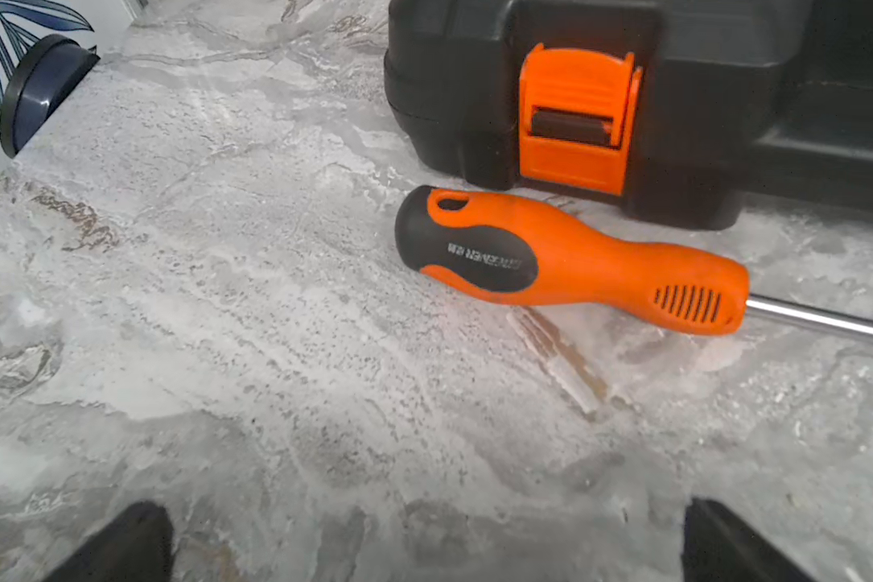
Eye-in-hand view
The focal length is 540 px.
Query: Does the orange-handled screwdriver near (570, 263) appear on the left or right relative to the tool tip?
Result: Right.
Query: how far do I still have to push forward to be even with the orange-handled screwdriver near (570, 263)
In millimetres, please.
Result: About 81 millimetres.
